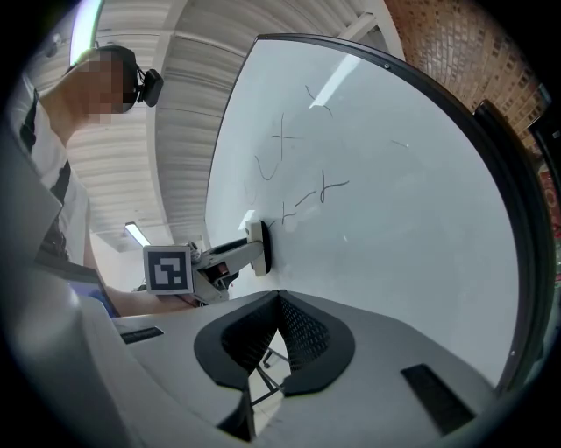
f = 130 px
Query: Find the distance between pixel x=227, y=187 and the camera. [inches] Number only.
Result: 18
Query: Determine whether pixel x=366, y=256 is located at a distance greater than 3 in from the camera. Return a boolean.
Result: true
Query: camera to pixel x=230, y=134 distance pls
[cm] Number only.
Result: 39
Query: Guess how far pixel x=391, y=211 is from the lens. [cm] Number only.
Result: 10
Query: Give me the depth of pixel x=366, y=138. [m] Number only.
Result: 0.11
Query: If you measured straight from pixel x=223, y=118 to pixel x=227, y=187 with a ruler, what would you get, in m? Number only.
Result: 0.31
